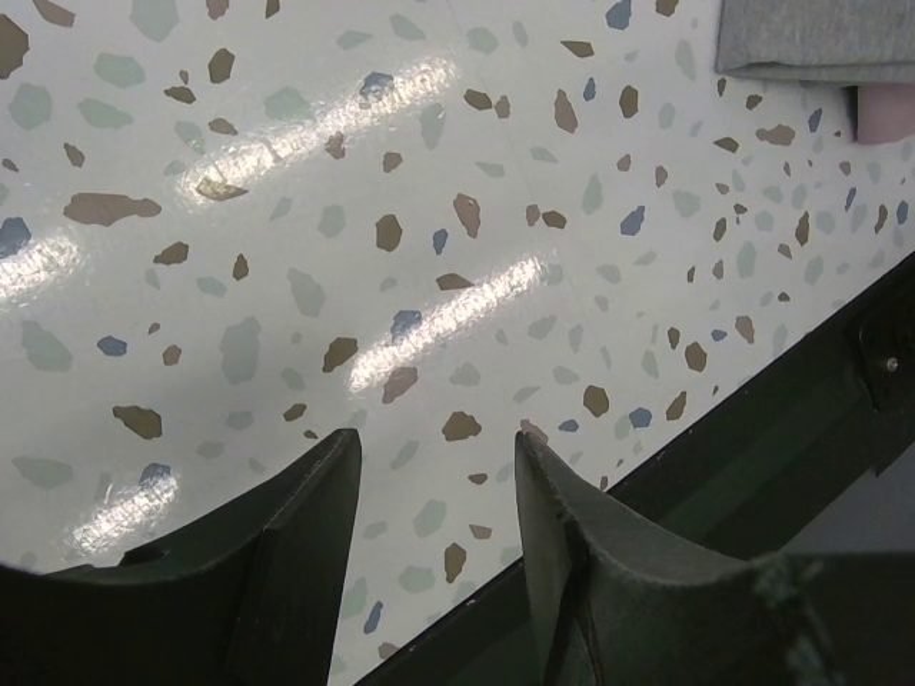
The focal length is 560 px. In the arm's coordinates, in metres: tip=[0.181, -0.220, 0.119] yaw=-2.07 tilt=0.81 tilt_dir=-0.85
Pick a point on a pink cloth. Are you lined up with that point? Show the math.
Pink cloth: pixel (884, 103)
Where the gripper would land if it went straight down: (361, 380)
Offset right in the picture ≈ 0.300 m
Offset up in the picture ≈ 0.152 m
Picture right, in the arm's axes = (cos(yaw), sin(yaw)) = (cos(-2.07), sin(-2.07)) = (-0.479, -0.878)
Picture up, in the arm's axes = (-sin(yaw), cos(yaw)) = (0.878, -0.479)
Move = offset right × picture right + offset up × picture up = 0.300 × (-0.479, -0.878) + 0.152 × (0.878, -0.479) = (-0.010, -0.336) m
Goal = tip + move = (0.181, -0.220) + (-0.010, -0.336) = (0.171, -0.556) m
Distance to move = √((-0.010)² + (-0.336)²) = 0.336 m
Lined up (within 0.02 m)? 0.336 ≥ 0.02, so no
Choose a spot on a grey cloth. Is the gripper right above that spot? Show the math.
Grey cloth: pixel (834, 42)
Where the gripper would land if it went straight down: (361, 380)
Offset right in the picture ≈ 0.260 m
Offset up in the picture ≈ 0.182 m
Picture right, in the arm's axes = (cos(yaw), sin(yaw)) = (cos(-2.07), sin(-2.07)) = (-0.479, -0.878)
Picture up, in the arm's axes = (-sin(yaw), cos(yaw)) = (0.878, -0.479)
Move = offset right × picture right + offset up × picture up = 0.260 × (-0.479, -0.878) + 0.182 × (0.878, -0.479) = (0.035, -0.315) m
Goal = tip + move = (0.181, -0.220) + (0.035, -0.315) = (0.216, -0.535) m
Distance to move = √(0.035² + (-0.315)²) = 0.317 m
Lined up (within 0.02 m)? 0.317 ≥ 0.02, so no
